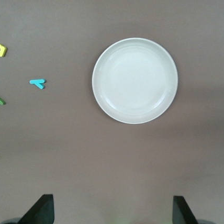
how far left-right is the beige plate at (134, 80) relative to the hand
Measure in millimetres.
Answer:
Right: 29 millimetres.
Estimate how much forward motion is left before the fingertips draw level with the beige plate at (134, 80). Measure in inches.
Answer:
Roughly 13.4 inches.
